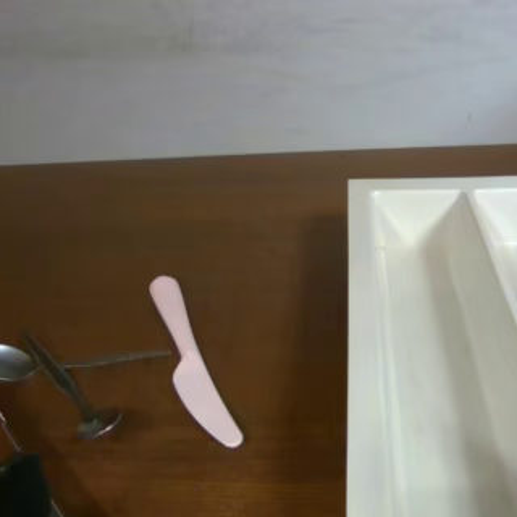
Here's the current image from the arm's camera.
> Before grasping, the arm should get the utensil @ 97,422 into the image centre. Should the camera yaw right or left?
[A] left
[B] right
A
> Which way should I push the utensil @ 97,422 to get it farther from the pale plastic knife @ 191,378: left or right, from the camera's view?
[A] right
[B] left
B
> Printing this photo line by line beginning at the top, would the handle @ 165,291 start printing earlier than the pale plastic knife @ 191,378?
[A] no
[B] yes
B
